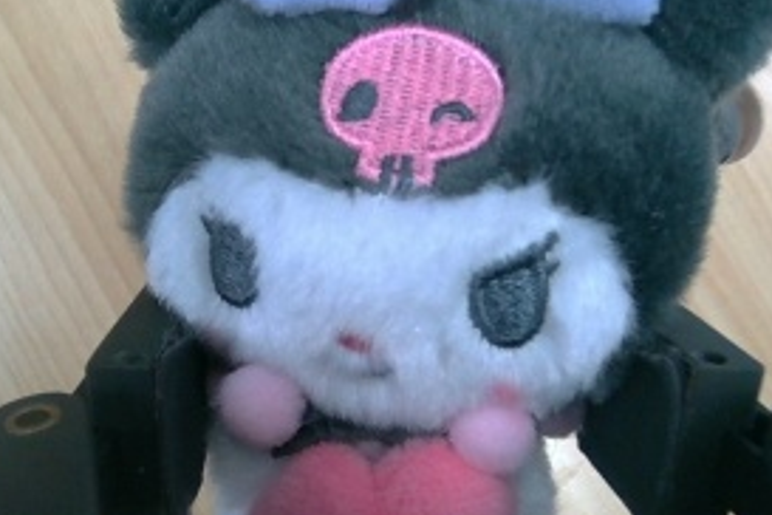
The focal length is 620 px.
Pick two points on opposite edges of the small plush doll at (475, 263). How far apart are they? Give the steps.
Physical size ≈ 6.6 cm
Endpoints: (148, 263), (697, 263)
Size in the image = 697 - 148 = 549 px
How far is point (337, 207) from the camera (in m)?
0.067
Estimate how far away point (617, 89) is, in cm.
6.3
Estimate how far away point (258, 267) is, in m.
0.071
